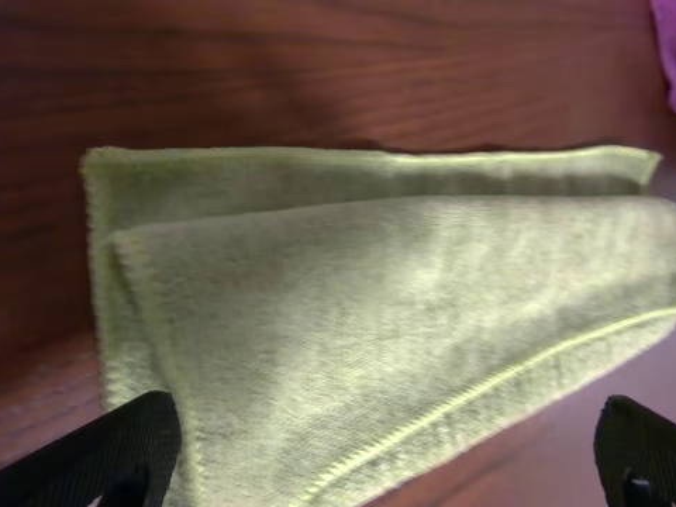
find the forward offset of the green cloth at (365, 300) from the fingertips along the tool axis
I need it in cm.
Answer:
5.6 cm
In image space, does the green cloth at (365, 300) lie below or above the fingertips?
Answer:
above
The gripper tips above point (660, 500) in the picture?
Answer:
yes
